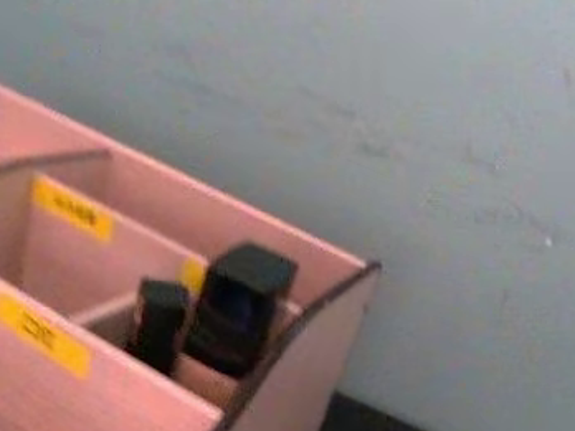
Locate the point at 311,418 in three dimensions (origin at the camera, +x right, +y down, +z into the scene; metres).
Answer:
(0.012, 0.102, 0.319)

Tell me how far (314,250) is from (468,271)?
132 mm

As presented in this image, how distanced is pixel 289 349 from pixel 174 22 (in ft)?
0.902

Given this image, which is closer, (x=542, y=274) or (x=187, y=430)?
(x=187, y=430)

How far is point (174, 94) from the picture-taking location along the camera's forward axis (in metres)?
0.451

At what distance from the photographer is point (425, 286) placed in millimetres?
416

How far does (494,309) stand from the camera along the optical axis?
1.322 ft

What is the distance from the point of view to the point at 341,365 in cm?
32.7

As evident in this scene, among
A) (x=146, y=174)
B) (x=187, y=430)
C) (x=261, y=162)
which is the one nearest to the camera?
(x=187, y=430)

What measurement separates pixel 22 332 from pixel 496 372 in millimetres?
290

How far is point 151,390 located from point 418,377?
0.246 m

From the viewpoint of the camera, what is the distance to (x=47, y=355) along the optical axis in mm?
258

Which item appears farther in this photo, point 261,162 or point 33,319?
point 261,162

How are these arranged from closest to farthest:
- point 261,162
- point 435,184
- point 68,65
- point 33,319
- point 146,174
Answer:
point 33,319 < point 146,174 < point 435,184 < point 261,162 < point 68,65

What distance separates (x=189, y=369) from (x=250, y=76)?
230mm

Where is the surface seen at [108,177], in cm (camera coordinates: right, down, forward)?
(-10.0, -2.0, 37.5)

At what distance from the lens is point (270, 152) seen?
435 millimetres

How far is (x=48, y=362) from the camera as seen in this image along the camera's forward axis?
259 mm

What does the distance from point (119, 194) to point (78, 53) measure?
0.482 ft

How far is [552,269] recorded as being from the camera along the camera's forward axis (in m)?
0.385

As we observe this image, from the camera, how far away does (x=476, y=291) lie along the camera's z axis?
405 mm

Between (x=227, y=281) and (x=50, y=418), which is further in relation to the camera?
(x=50, y=418)

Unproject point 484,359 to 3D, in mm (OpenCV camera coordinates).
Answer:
(129, 94, 412)
